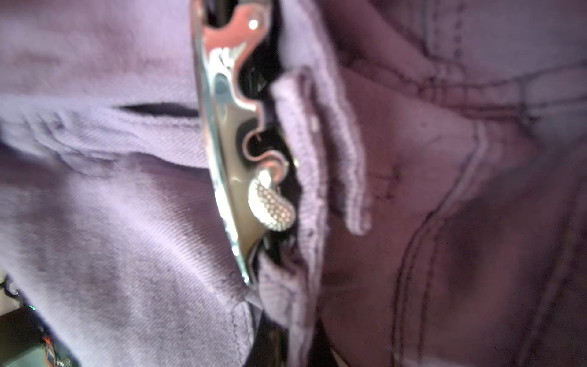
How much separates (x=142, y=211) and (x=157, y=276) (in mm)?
31

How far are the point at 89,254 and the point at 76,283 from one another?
0.012 m

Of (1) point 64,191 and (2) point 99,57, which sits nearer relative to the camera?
(2) point 99,57

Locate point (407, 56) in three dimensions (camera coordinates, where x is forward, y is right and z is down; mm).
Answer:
(63, 36, -36)

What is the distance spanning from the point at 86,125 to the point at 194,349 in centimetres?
10.5

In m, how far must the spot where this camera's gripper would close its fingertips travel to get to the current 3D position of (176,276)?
0.054

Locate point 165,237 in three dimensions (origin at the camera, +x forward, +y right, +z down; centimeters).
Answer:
(8.6, -5.2, 2.2)

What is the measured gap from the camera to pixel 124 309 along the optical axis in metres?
0.093

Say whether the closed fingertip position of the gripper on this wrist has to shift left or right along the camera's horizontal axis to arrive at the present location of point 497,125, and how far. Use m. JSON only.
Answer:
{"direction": "right", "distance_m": 0.061}

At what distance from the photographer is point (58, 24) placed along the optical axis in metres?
0.075

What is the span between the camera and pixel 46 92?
76mm

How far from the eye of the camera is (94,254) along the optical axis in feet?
0.308

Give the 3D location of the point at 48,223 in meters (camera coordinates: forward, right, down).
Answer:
(0.091, -0.107, 0.017)

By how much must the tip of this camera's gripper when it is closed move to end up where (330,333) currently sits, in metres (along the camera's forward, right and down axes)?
(0.000, 0.018, 0.015)

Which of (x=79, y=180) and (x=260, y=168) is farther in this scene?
(x=79, y=180)

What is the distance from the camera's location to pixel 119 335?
9.2 cm

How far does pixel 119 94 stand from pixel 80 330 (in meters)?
0.097

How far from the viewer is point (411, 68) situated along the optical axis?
0.210 ft

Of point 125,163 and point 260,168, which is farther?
point 125,163

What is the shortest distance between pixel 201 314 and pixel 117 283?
4.0cm

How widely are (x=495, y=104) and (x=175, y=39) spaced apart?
0.102 m

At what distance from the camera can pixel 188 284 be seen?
0.316 feet

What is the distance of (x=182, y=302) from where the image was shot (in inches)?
3.81

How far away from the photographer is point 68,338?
0.303 feet
